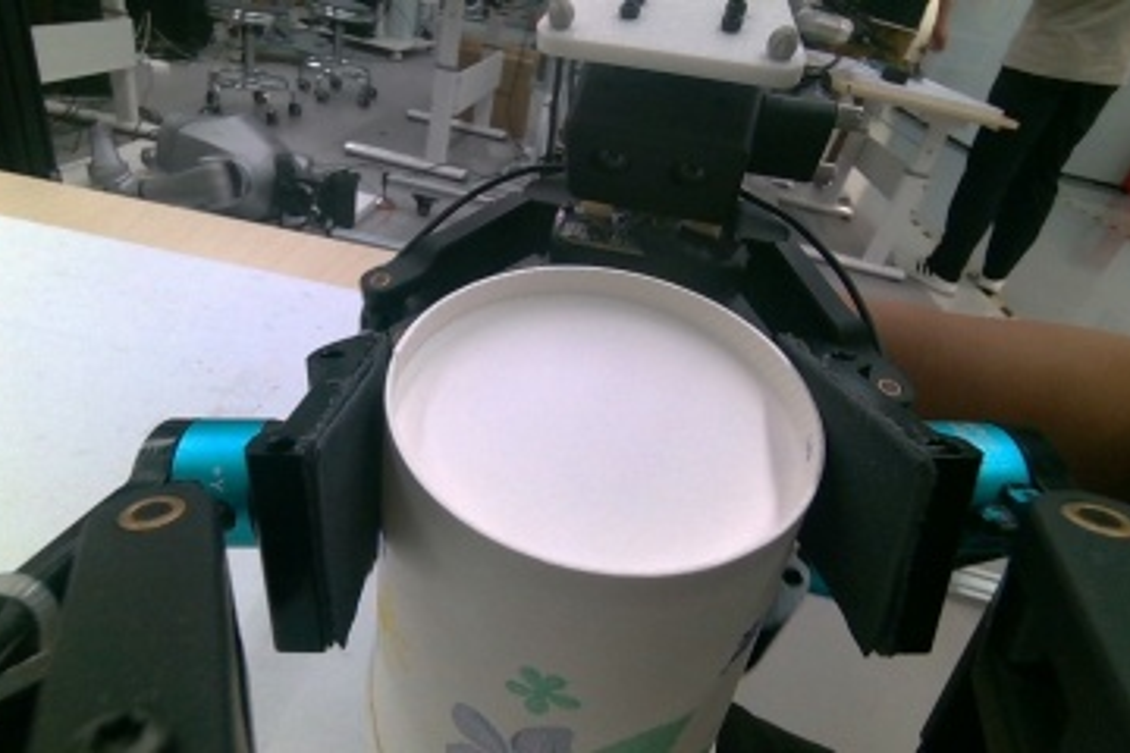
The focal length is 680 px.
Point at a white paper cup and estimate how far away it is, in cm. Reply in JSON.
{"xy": [607, 431], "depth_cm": 8.7}
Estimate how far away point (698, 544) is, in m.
0.077
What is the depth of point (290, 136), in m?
2.744
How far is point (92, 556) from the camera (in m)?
0.060
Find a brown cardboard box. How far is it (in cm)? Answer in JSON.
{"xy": [519, 58], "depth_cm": 315.4}
